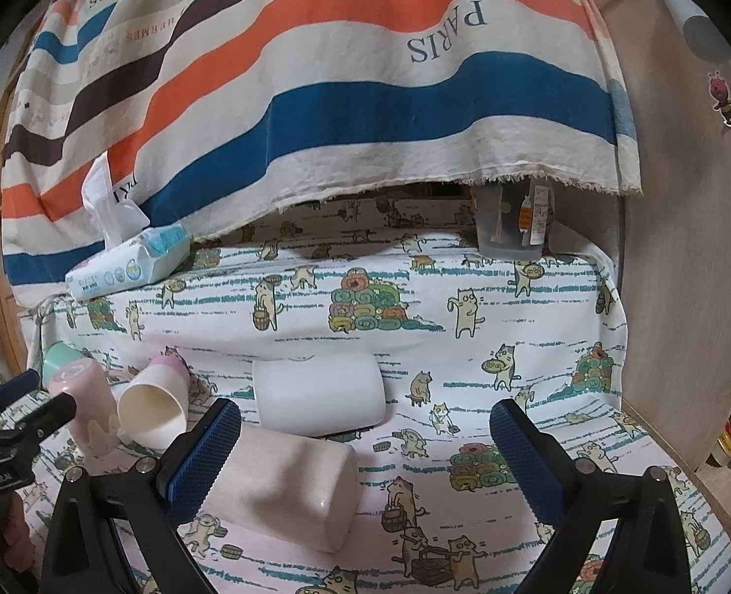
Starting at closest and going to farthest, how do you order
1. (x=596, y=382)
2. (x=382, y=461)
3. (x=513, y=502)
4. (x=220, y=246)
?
(x=513, y=502), (x=382, y=461), (x=596, y=382), (x=220, y=246)

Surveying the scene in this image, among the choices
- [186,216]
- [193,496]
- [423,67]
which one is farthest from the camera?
[186,216]

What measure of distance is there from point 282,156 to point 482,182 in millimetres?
178

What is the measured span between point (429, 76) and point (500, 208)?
0.165 meters

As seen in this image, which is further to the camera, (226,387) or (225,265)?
(225,265)

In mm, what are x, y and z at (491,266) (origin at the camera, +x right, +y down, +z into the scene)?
(125, -31, 281)

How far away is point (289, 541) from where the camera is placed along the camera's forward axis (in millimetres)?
147

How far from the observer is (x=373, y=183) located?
27.1cm

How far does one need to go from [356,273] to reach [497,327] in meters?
0.157

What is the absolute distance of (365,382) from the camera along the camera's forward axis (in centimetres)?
25.4

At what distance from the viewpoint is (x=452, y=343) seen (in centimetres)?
29.9

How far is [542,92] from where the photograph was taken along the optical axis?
177 millimetres

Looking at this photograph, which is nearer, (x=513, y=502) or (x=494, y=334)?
(x=513, y=502)

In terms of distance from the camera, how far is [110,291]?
305 millimetres

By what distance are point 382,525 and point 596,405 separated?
11.56 inches

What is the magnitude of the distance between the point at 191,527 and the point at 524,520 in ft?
0.824

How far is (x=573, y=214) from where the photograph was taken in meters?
0.348

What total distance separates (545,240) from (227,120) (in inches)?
15.92

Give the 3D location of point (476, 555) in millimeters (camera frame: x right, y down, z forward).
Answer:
(73, 167, 131)

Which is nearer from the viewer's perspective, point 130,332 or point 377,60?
point 377,60

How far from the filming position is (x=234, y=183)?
0.325m

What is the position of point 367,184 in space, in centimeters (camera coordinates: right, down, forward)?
(0.2, -10.5, 26.8)

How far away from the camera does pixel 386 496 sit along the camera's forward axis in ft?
0.628
